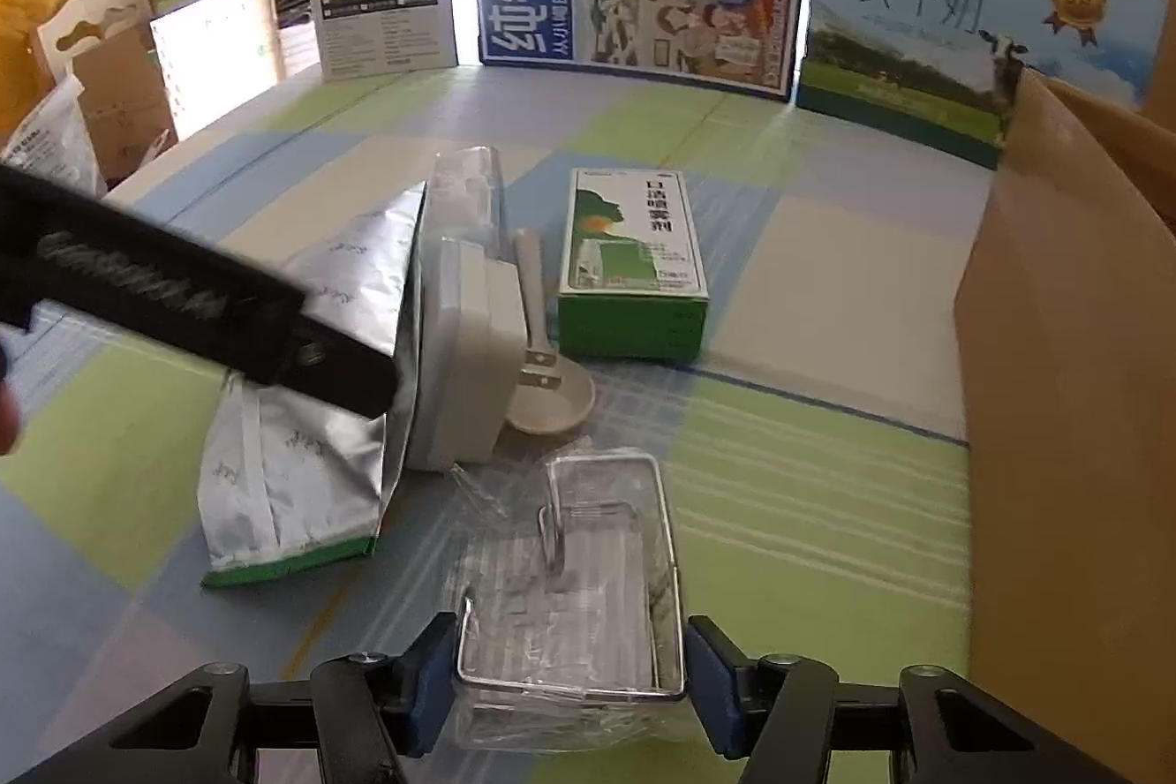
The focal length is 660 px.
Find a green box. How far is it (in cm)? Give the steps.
Position in the image: (629, 273)
Edge pixels: (562, 260), (702, 267)
Size in pixels = sqrt((702 - 562)**2 + (267 - 260)**2) = 140 px
Real size ~ 5.2 cm
Distance = focal length * real size / size in pixels = 660 * 5.2 / 140 = 24.5 cm
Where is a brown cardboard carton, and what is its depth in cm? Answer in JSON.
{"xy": [1120, 408], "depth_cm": 10.0}
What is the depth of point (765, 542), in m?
0.19
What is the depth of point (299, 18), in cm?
103.4
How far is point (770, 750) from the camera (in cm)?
6.6
